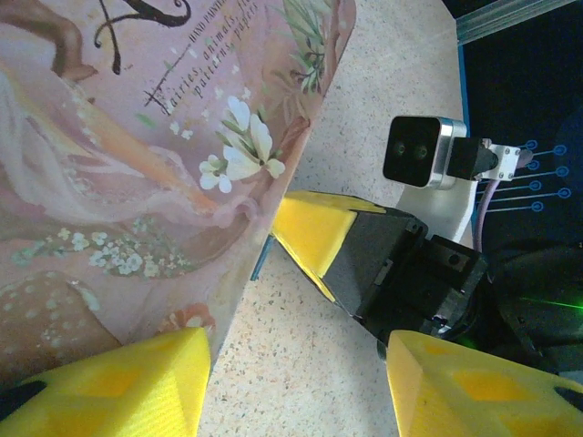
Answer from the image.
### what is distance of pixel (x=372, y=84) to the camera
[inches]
About 15.1 inches

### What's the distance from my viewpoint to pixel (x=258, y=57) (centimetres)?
About 13.0 centimetres

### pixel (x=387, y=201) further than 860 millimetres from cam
No

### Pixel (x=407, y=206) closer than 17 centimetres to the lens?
No

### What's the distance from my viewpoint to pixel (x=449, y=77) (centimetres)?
About 59.4 centimetres

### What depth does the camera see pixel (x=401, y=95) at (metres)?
About 0.437 metres

